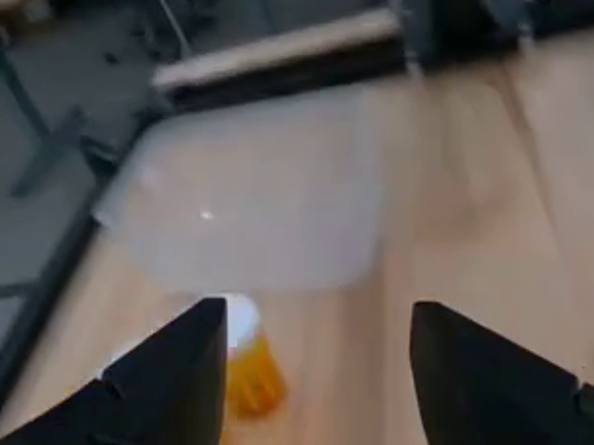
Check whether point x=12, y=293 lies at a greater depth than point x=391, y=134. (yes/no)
Yes.

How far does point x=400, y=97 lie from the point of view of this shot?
Around 24.5 inches.

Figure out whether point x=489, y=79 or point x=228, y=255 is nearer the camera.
Point x=228, y=255.

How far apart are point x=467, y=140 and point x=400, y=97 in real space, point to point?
Around 4.4 inches.

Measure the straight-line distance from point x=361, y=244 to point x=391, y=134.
Around 5.9 inches.

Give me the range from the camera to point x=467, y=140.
Around 21.0 inches.

